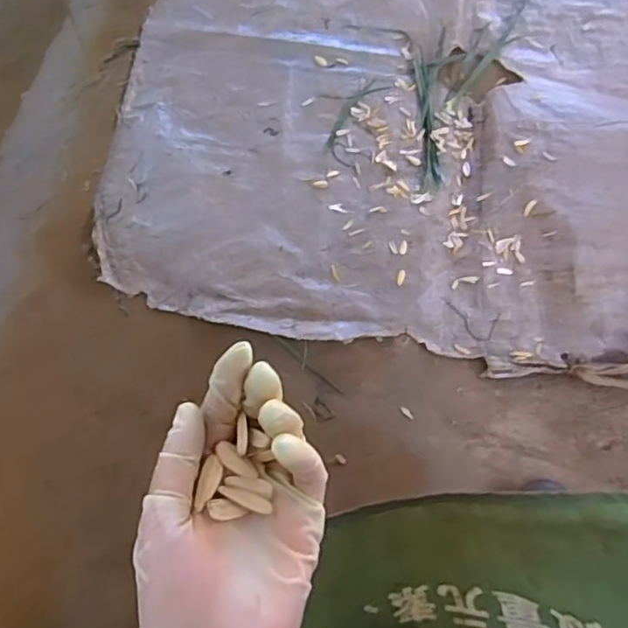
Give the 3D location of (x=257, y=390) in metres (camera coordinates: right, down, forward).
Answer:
(-0.027, 0.034, 0.276)

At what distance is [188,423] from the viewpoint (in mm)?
282

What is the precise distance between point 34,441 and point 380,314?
1.482 ft

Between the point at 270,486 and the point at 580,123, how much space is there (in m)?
0.78

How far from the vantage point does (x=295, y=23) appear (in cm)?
90.0

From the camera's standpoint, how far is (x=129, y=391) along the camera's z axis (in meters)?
0.75

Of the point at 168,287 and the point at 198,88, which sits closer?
the point at 168,287

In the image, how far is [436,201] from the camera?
2.734ft

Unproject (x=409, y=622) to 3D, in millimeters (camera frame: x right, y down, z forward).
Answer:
(58, 192, 413)

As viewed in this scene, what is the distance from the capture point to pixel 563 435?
0.78 m

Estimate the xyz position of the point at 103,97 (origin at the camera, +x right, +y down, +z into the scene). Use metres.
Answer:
(-0.317, -0.326, 0.829)

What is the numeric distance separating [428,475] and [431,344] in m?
0.16

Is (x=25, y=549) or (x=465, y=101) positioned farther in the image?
(x=465, y=101)

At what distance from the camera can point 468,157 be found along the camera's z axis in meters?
0.86

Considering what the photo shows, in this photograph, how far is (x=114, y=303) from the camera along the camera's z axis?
2.482ft

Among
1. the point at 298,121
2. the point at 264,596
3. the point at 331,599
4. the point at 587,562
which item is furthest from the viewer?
the point at 298,121

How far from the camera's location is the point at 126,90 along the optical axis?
842 millimetres

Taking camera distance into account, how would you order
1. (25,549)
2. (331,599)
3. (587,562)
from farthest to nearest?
(25,549) > (331,599) > (587,562)

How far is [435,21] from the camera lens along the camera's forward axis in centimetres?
90.6

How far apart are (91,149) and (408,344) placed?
51.8 cm

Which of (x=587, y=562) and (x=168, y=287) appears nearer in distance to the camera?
(x=587, y=562)

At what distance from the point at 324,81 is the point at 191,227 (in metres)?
0.32

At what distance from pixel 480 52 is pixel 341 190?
33.4cm
